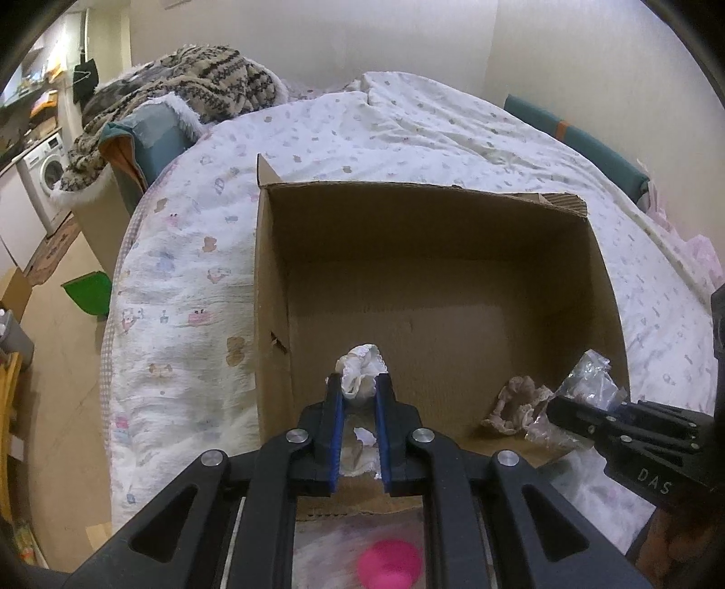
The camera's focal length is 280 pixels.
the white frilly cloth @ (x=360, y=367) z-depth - 0.119 meters.
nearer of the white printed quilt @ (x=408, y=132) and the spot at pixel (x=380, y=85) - The white printed quilt @ (x=408, y=132).
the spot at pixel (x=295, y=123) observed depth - 0.624 meters.
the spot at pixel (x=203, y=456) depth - 0.062 meters.
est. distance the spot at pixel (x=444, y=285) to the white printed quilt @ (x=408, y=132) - 0.629 meters.
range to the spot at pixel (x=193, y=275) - 0.274 meters.
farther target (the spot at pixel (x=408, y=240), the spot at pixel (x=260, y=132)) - The spot at pixel (x=260, y=132).
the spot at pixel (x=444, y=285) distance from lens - 0.259 meters.
